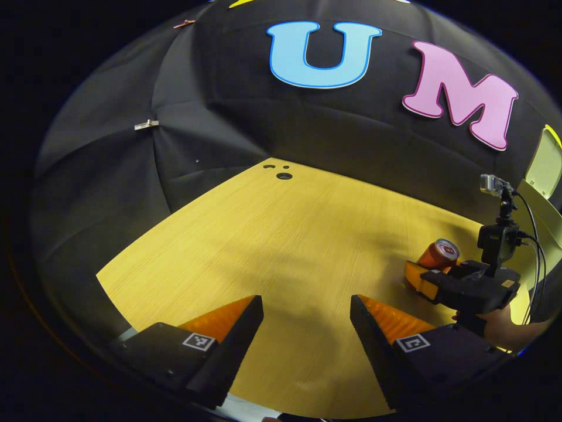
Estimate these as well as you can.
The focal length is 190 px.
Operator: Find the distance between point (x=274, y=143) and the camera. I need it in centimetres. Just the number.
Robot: 65.1
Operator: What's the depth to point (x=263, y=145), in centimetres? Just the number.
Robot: 67.7
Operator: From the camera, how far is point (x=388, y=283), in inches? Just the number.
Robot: 11.1
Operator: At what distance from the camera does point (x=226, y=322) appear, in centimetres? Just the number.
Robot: 10.1
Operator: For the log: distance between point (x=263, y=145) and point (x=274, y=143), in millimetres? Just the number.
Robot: 50
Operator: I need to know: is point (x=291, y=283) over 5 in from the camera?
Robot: yep
